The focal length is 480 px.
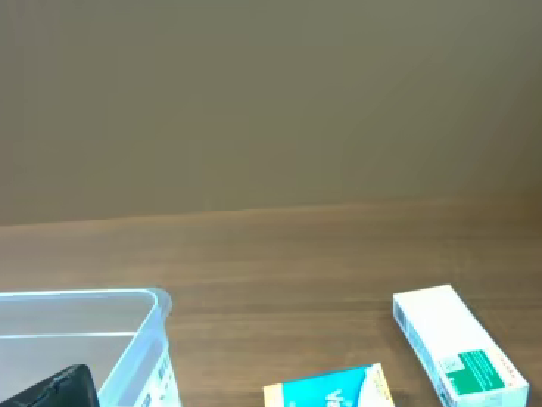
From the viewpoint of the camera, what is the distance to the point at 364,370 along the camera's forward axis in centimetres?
31.0

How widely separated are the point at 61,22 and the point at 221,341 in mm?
422

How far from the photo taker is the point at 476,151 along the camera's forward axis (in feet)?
1.89

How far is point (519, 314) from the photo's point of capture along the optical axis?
37.4cm

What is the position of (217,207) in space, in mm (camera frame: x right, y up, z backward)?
(-70, -5, -667)

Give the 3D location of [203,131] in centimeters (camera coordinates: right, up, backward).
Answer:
(-8.2, 9.0, -62.3)

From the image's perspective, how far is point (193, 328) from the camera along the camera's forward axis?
17.08 inches

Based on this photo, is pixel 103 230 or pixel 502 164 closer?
pixel 502 164

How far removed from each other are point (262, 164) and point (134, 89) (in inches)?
7.04

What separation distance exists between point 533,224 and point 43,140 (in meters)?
0.62

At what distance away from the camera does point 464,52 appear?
1.737 feet

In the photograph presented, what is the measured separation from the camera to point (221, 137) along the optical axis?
0.62 metres

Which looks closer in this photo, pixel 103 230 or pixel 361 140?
pixel 361 140

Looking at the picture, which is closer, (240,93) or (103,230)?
(240,93)

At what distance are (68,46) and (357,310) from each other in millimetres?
459

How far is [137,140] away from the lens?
64.3cm

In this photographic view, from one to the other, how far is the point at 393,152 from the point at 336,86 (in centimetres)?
11.0

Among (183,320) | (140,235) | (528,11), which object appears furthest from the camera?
(140,235)

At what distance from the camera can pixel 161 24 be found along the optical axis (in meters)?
0.57

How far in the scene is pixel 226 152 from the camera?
630 millimetres

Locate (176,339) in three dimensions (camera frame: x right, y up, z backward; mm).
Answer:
(-80, -117, -422)

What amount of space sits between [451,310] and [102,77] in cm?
48.9

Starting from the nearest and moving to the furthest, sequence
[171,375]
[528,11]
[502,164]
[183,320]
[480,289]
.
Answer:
[171,375] → [480,289] → [183,320] → [528,11] → [502,164]
